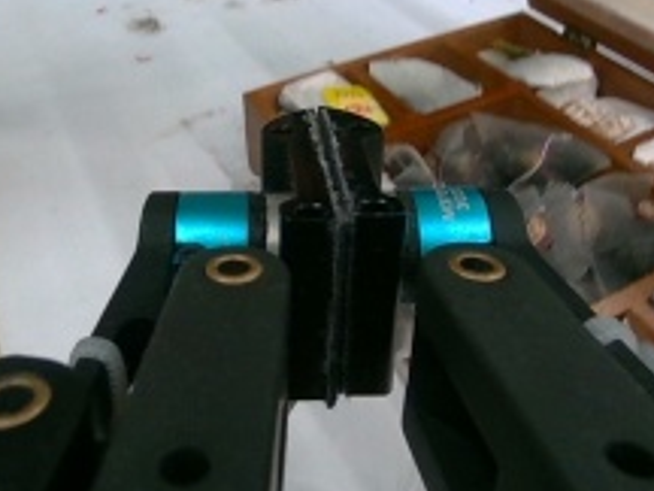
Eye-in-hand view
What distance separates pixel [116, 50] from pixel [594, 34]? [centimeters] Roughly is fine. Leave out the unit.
32
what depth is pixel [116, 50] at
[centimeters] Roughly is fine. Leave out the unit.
47
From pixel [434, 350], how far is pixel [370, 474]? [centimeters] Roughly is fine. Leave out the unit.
18
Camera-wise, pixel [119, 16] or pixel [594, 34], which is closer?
pixel [594, 34]
